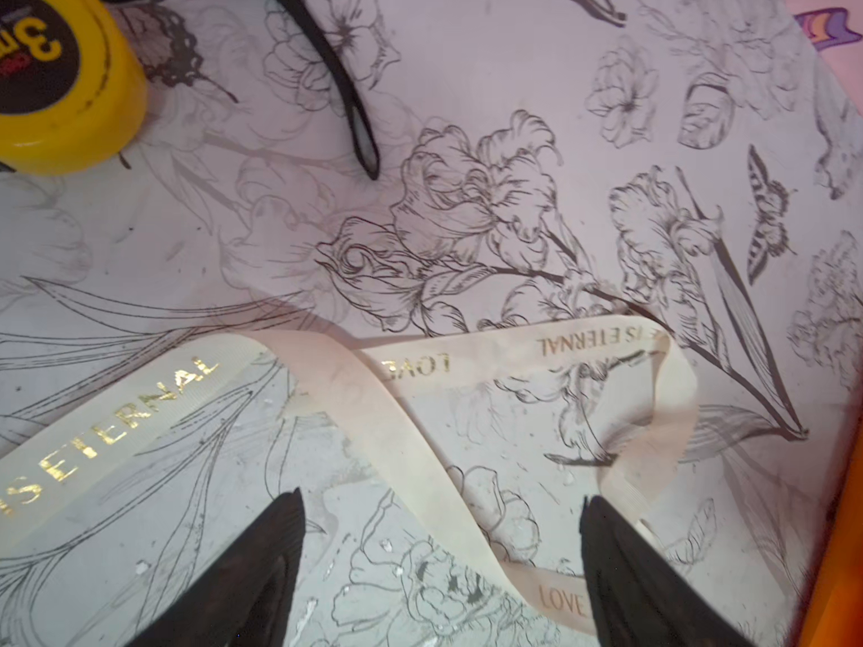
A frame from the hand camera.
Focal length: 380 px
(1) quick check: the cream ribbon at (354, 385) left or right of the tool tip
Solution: It's left for the cream ribbon at (354, 385).
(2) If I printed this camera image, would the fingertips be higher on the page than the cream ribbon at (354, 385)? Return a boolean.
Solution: False.
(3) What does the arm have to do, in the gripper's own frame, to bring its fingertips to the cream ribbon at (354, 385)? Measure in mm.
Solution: Move the gripper 37 mm to the left, 20 mm down and 76 mm forward.
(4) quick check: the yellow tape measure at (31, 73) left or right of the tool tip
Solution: It's left for the yellow tape measure at (31, 73).
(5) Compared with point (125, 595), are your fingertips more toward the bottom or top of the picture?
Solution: The fingertips are closer to the top edge than point (125, 595).
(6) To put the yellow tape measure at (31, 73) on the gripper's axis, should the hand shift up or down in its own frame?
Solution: You'd move up.
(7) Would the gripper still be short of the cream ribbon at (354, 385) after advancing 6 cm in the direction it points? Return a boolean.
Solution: true
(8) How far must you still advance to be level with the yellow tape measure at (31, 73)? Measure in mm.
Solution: Around 64 mm to go.
